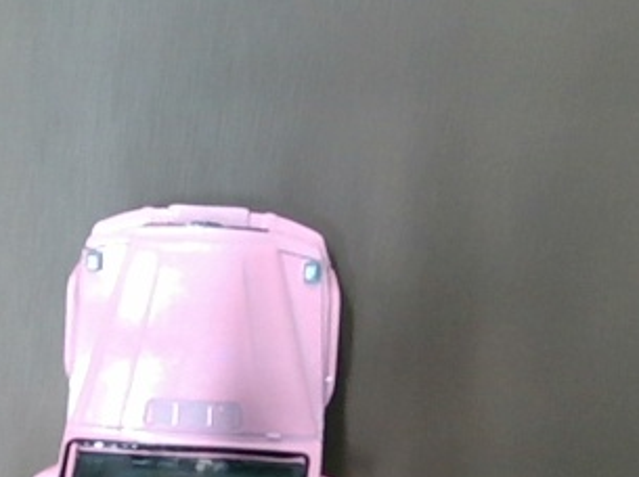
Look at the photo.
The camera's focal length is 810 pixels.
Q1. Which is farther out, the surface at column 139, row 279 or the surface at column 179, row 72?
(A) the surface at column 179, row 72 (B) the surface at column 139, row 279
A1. (A)

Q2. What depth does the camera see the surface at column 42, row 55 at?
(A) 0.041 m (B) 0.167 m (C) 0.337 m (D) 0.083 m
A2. (B)

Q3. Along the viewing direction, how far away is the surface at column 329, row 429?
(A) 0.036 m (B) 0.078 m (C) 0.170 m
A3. (C)

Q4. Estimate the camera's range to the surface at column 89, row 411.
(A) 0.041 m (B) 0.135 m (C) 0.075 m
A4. (B)

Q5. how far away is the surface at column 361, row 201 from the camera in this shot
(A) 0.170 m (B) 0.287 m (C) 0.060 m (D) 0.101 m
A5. (A)

